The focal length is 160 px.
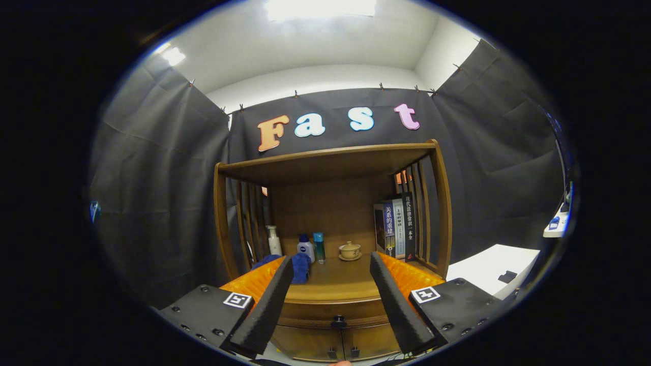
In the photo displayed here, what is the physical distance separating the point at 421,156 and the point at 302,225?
1.841 ft

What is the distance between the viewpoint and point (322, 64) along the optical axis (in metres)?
1.524

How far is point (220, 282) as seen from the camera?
2.293 ft

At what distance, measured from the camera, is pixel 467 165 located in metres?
0.954

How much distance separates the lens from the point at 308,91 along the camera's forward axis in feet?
4.583

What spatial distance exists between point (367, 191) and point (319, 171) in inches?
11.16

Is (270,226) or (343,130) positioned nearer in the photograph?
(270,226)

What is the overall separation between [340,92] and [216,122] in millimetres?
1162

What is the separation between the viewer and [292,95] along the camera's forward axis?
1.383 m

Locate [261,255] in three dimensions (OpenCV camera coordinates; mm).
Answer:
(-255, 304, 514)

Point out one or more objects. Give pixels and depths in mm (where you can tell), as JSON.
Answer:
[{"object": "white table", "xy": [494, 267]}, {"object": "wooden cabinet", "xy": [330, 168], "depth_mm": 471}, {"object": "small dark knob", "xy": [338, 321]}, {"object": "lidded tea cup", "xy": [350, 250], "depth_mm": 586}, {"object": "white bottle", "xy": [274, 241], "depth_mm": 598}, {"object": "countertop", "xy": [335, 282], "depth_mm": 418}]

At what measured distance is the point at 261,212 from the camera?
60.7 centimetres

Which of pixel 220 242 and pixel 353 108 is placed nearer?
pixel 220 242

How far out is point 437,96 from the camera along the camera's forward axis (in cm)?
121.7

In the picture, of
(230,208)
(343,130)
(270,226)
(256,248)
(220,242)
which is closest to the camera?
(220,242)

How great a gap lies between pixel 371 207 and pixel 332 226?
0.626 ft

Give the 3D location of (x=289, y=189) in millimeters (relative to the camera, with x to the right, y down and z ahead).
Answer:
(-183, 28, 721)

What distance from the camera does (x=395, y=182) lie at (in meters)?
0.662
